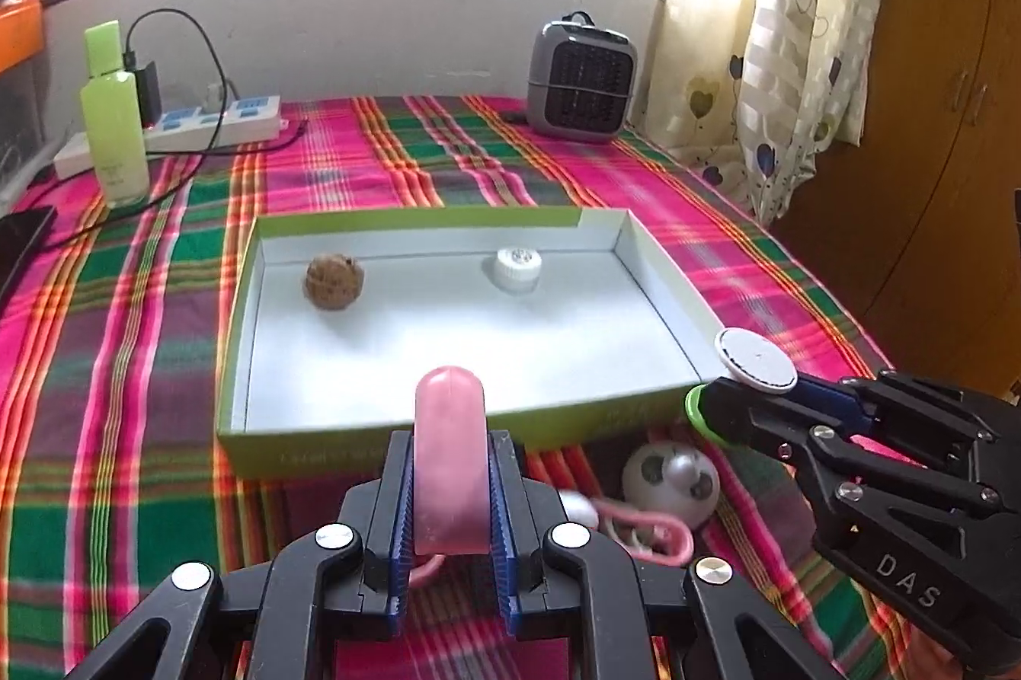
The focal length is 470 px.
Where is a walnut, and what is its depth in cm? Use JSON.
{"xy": [335, 281], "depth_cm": 23.2}
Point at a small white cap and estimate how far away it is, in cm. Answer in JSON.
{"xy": [518, 268], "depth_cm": 26.0}
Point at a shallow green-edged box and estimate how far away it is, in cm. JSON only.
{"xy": [373, 445], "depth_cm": 16.6}
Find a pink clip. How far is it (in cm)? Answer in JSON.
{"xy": [449, 456], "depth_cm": 10.7}
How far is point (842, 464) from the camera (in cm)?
8.8
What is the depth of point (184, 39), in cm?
45.6
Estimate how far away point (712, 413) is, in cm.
13.9
